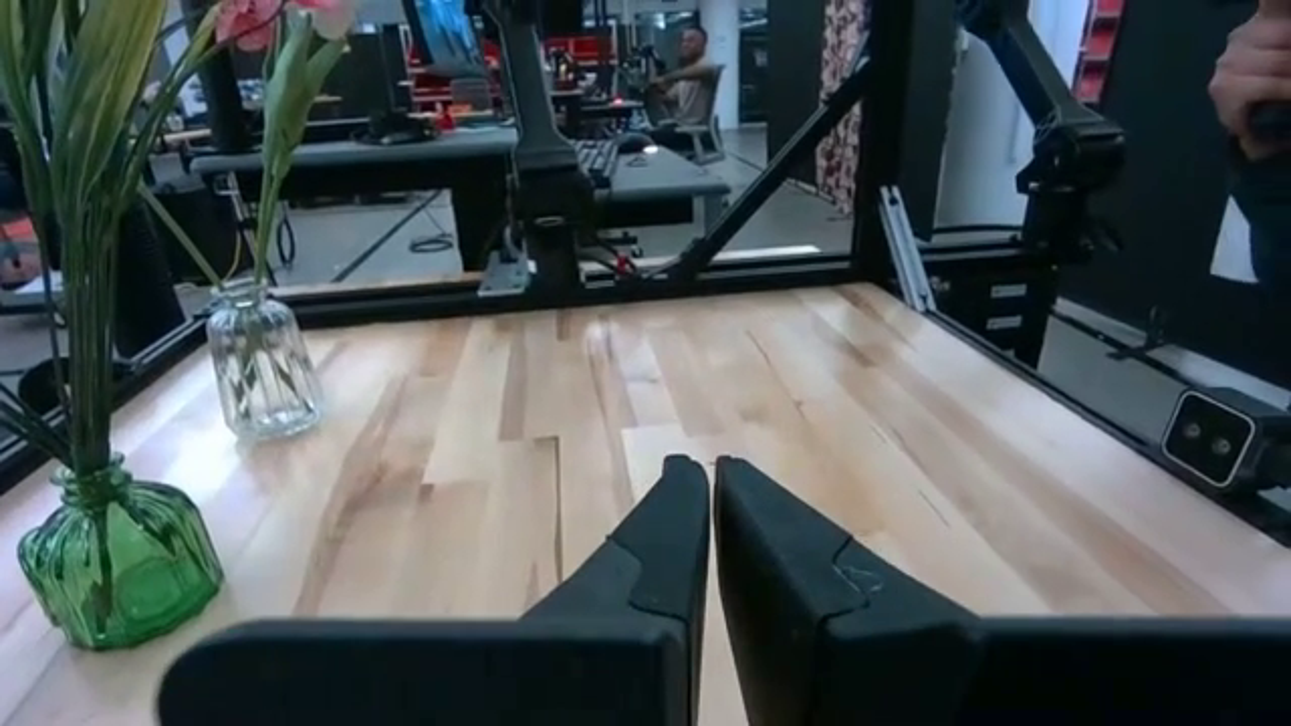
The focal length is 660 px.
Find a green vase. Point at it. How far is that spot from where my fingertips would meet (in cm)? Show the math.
Where the fingertips would meet: pixel (711, 483), depth ≈ 11.0 cm
Green vase: pixel (118, 561), depth ≈ 29.4 cm
Ahead = object depth − fingertip depth = 29.4 − 11.0 = 18.4 cm
Right of the fingertips ≈ -25.3 cm
Down from the fingertips ≈ 6.9 cm
Distance = √(ahead² + right² + down²) = √(18.4² + (-25.3)² + 6.9²) = 32.0 cm
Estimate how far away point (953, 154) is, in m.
3.980
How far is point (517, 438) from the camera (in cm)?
46.4
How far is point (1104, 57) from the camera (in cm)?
264.1
